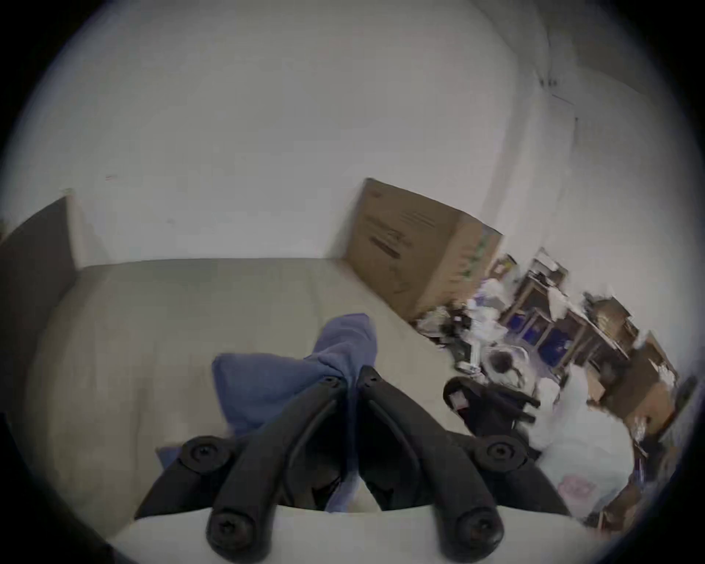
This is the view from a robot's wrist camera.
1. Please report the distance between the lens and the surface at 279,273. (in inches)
34.6
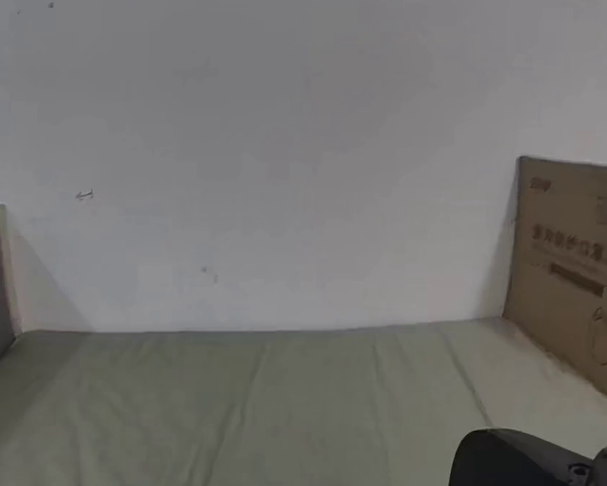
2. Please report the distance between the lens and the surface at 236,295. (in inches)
43.2
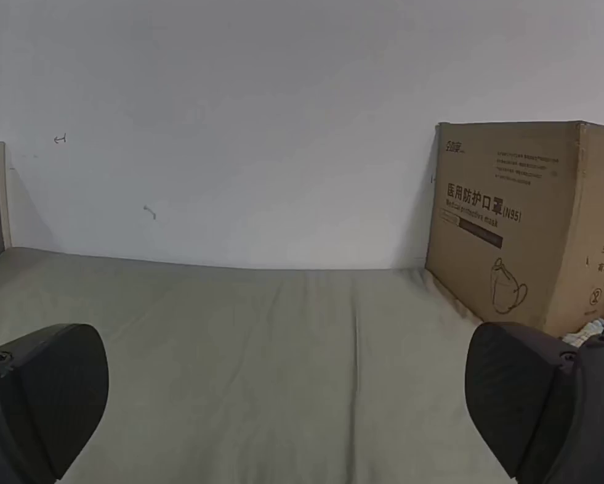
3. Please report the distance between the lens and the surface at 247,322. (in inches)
30.7
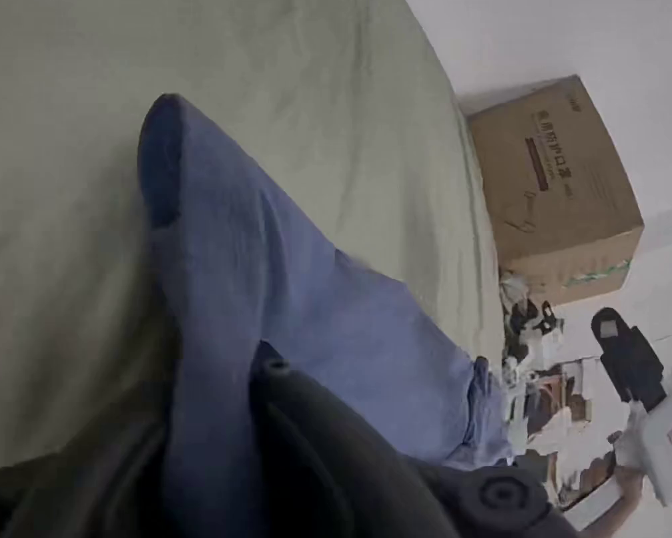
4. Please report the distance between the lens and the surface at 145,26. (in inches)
4.5
